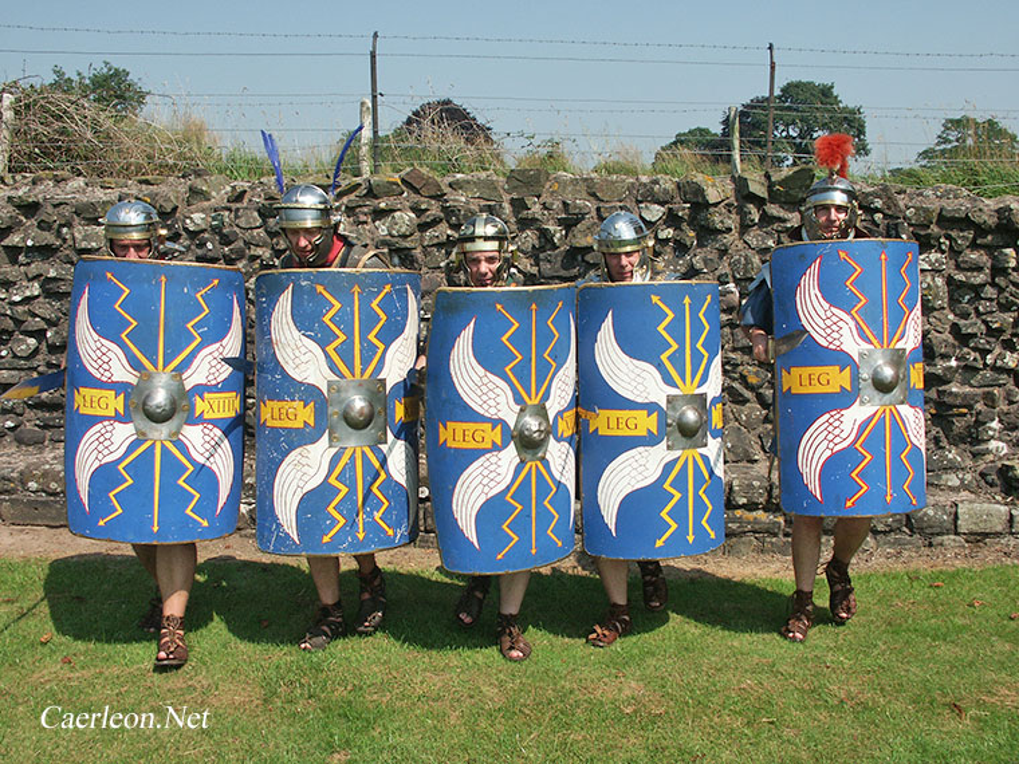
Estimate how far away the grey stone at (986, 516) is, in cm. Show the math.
Edge pixels: (956, 518), (1009, 519)
Real size ≈ 29.4 cm
Size in pixels = √((1009 − 956)² + (519 − 518)²) = 53 px
Focal length ≈ 930 px
Depth = focal length × real size ÷ size in pixels = 930 × 29.4 ÷ 53 = 515.9 cm
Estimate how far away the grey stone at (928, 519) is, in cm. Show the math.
Edge pixels: (907, 519), (955, 519)
Real size ≈ 26.3 cm
Size in pixels = 955 − 907 = 48 px
Depth = focal length × real size ÷ size in pixels = 930 × 26.3 ÷ 48 = 509.6 cm
